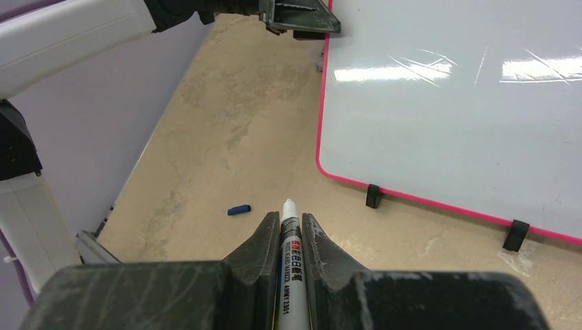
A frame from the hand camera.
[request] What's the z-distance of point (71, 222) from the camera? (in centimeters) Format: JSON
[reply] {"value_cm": 69.4}
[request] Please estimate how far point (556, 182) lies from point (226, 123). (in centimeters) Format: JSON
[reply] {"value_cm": 52.8}
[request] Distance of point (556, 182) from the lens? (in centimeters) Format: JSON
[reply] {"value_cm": 27.0}
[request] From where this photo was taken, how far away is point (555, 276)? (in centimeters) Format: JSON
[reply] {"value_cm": 28.3}
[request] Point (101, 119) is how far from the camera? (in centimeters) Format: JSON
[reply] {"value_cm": 70.1}
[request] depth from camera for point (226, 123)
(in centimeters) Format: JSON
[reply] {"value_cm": 61.5}
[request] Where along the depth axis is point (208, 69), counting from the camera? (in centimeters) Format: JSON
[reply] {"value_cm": 73.3}
